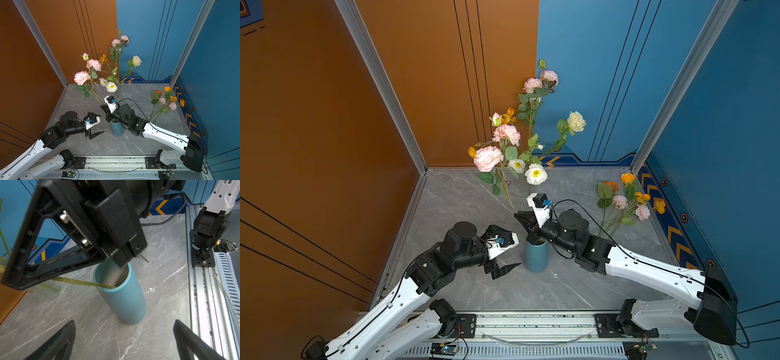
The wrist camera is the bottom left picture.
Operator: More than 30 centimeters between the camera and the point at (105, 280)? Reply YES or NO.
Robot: NO.
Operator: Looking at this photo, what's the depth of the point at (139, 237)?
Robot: ~7.0 centimeters.
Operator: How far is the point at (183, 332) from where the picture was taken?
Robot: ~8.0 centimeters.
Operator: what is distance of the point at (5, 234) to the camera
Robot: ~46.9 centimeters.
